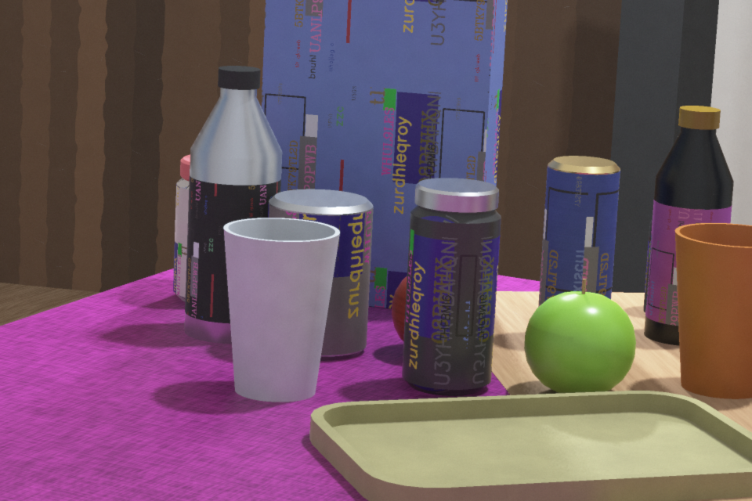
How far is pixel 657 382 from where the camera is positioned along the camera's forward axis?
1.664 meters

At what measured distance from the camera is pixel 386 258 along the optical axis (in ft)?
6.008

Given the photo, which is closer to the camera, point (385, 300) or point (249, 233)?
point (249, 233)

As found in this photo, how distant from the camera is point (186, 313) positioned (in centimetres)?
173.1

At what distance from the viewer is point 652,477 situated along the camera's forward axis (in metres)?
1.394

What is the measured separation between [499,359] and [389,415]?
0.200 m

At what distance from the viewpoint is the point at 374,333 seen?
1762 millimetres

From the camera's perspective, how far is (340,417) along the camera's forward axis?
4.952 feet

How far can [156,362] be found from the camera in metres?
1.653

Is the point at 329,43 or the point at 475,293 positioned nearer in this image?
the point at 475,293

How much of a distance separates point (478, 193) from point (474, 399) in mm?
139

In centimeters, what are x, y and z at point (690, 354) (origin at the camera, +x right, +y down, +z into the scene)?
(21.5, 7.1, 163.5)

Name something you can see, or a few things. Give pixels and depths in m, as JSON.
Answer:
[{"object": "can", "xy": [579, 226], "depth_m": 1.730}, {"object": "bottle", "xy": [225, 195], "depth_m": 1.689}]

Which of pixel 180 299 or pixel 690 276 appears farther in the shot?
pixel 180 299

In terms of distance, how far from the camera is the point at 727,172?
69.26 inches

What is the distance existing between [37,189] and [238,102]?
359.2 centimetres

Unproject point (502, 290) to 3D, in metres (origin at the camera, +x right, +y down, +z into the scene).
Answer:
(0.102, 0.032, 1.921)

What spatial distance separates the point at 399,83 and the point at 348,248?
0.624 ft
